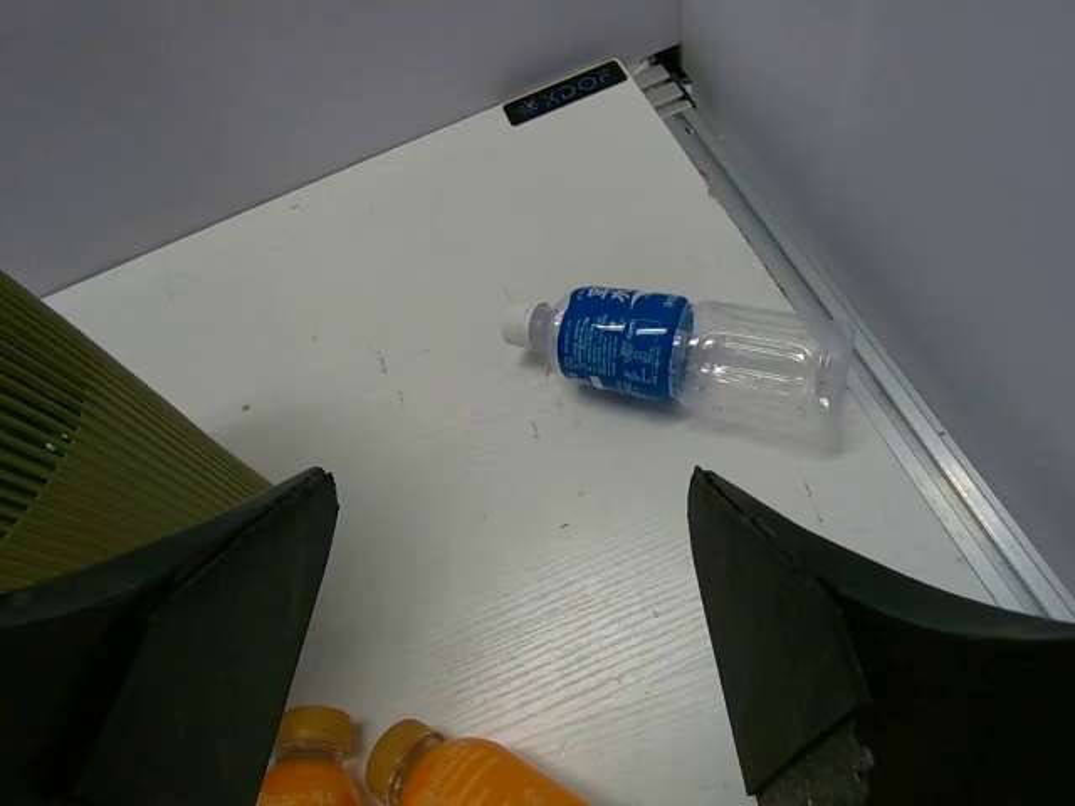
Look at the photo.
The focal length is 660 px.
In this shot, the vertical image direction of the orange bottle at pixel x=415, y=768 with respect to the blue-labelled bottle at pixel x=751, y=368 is down.
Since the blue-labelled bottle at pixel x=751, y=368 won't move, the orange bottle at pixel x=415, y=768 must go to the right in the image to meet it.
